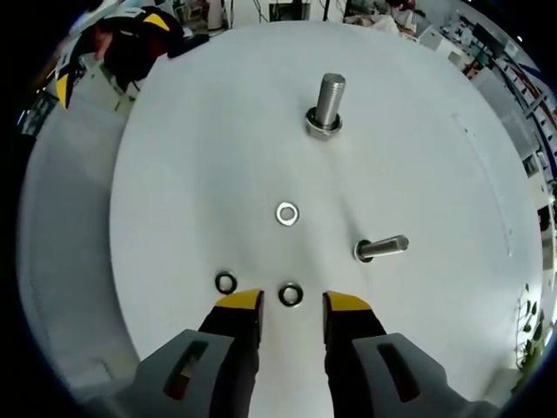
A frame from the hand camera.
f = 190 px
Prompt: The location of the large bolt at (x=324, y=122): how do I move the small washer at (x=285, y=205) there, using the camera's left/right, up/down and forward/back?
Response: Right 0.036 m, up 0.077 m and forward 0.002 m

Prompt: From what you can see, is the small washer at (x=285, y=205) narrow enough to fit between fingers opened to 0.03 m?
Response: Yes

